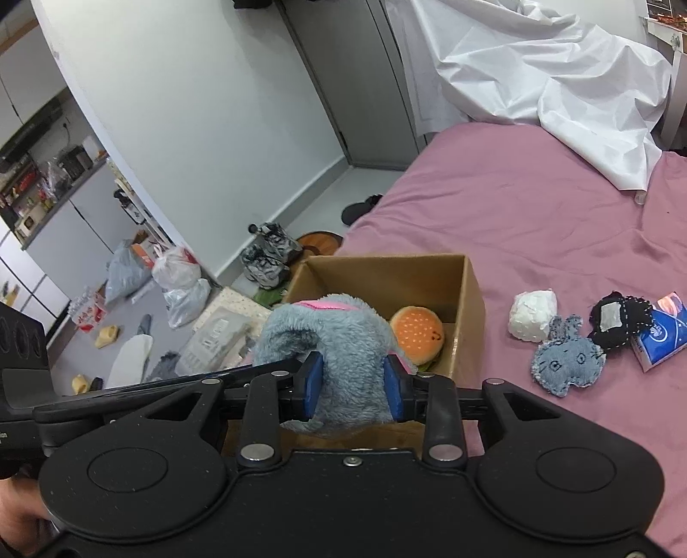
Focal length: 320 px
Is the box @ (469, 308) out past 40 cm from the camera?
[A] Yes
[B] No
B
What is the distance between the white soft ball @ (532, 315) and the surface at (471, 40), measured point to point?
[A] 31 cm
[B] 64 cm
B
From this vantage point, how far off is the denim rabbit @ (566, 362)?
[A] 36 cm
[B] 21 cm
B
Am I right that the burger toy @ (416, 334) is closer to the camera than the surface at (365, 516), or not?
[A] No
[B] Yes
A
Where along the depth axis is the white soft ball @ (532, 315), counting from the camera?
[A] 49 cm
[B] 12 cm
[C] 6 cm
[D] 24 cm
D
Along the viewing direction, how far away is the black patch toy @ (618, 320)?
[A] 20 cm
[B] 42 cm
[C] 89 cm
A
